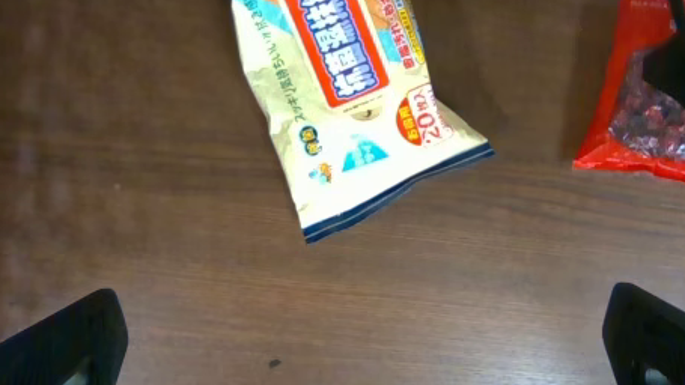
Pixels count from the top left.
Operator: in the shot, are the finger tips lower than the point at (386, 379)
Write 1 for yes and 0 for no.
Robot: 0.
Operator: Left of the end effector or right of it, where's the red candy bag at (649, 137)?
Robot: Right.
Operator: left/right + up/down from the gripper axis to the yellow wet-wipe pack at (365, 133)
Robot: Left: 0.002 m, down: 0.064 m.
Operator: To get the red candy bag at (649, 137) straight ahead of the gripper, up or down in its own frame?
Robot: Down.
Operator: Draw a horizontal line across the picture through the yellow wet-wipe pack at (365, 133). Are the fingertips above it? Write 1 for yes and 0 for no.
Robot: 0.
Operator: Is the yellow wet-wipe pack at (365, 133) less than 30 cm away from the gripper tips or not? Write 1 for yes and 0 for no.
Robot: 1
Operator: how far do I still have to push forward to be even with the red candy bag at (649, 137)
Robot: 0.216 m.
